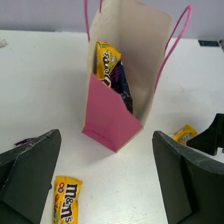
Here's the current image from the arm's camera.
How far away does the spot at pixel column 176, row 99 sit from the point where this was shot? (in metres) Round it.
0.61 metres
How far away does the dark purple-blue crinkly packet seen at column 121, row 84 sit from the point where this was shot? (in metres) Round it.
0.38 metres
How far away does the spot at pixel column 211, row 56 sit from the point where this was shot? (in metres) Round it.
0.74 metres
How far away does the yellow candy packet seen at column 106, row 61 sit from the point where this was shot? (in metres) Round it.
0.35 metres
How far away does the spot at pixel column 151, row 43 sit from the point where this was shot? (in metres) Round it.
0.39 metres
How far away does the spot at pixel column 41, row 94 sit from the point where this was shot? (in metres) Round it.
0.49 metres
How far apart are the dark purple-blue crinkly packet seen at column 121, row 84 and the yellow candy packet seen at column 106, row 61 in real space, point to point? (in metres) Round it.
0.06 metres
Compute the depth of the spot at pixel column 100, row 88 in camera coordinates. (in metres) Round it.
0.27 metres
